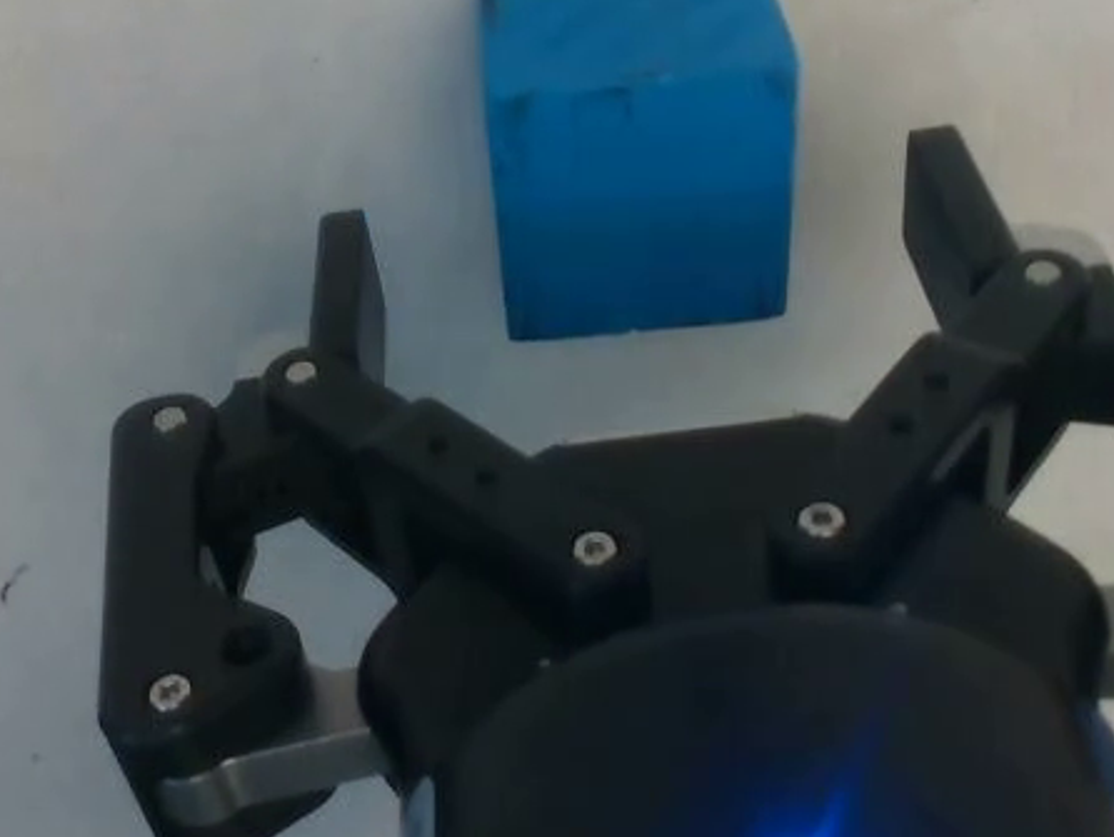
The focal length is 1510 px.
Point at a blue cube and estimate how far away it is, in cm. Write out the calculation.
Location: (638, 131)
Endpoints: (490, 150), (796, 120)
Span in pixels = sqrt((796 - 490)^2 + (150 - 120)^2) = 307 px
True span ≈ 4.7 cm
Depth = focal length * true span / span in pixels = 1510 * 4.7 / 307 = 23.1 cm
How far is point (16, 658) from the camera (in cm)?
39.2
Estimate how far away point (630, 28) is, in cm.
24.4
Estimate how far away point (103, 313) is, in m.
0.321
